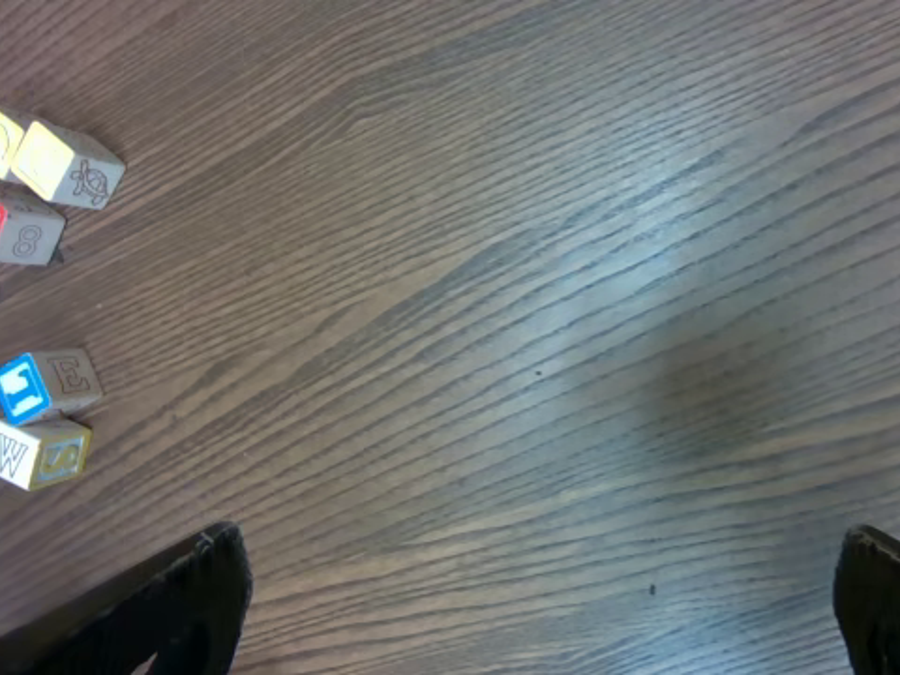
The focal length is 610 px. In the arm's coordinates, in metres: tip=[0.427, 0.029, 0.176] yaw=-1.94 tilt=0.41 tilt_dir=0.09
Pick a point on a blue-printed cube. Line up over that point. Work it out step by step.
Blue-printed cube: pixel (45, 385)
Where the gripper would land: (617, 390)
Gap right in the image ≈ -0.287 m
Gap up in the image ≈ -0.005 m
Image right, in the arm's axes = (cos(yaw), sin(yaw)) = (cos(-1.94), sin(-1.94)) = (-0.361, -0.933)
Image up, in the arm's axes = (-sin(yaw), cos(yaw)) = (0.933, -0.361)
Move = gap right × image right + gap up × image up = -0.287 × (-0.361, -0.933) + (-0.005) × (0.933, -0.361) = (0.099, 0.270) m
Target = tip + move = (0.427, 0.029) + (0.099, 0.270) = (0.526, 0.299) m
Distance to move = √(0.099² + 0.270²) = 0.288 m
Already lined up (within 0.02 m)? 0.288 ≥ 0.02, so no
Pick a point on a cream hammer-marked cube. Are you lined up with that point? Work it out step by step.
Cream hammer-marked cube: pixel (0, 124)
Where the gripper would land: (617, 390)
Gap right in the image ≈ -0.306 m
Gap up in the image ≈ 0.125 m
Image right, in the arm's axes = (cos(yaw), sin(yaw)) = (cos(-1.94), sin(-1.94)) = (-0.361, -0.933)
Image up, in the arm's axes = (-sin(yaw), cos(yaw)) = (0.933, -0.361)
Move = gap right × image right + gap up × image up = -0.306 × (-0.361, -0.933) + 0.125 × (0.933, -0.361) = (0.227, 0.240) m
Target = tip + move = (0.427, 0.029) + (0.227, 0.240) = (0.654, 0.269) m
Distance to move = √(0.227² + 0.240²) = 0.330 m
Lined up (within 0.02 m)? 0.330 ≥ 0.02, so no
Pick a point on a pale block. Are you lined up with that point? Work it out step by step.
Pale block: pixel (8, 225)
Where the gripper would land: (617, 390)
Gap right in the image ≈ -0.309 m
Gap up in the image ≈ 0.076 m
Image right, in the arm's axes = (cos(yaw), sin(yaw)) = (cos(-1.94), sin(-1.94)) = (-0.361, -0.933)
Image up, in the arm's axes = (-sin(yaw), cos(yaw)) = (0.933, -0.361)
Move = gap right × image right + gap up × image up = -0.309 × (-0.361, -0.933) + 0.076 × (0.933, -0.361) = (0.182, 0.261) m
Target = tip + move = (0.427, 0.029) + (0.182, 0.261) = (0.609, 0.290) m
Distance to move = √(0.182² + 0.261²) = 0.318 m
Lined up (within 0.02 m)? 0.318 ≥ 0.02, so no
